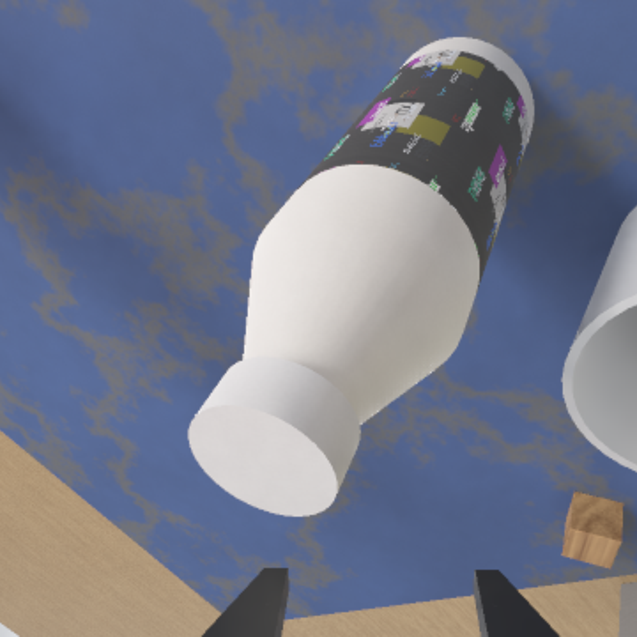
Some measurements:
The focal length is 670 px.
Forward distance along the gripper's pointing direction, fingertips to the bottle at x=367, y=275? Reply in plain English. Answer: Close to 1.1 inches.
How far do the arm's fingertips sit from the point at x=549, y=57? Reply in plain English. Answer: It measures 7.1 inches.
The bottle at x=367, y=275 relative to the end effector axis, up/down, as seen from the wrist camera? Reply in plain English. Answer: Nudge it 2.1 inches up.
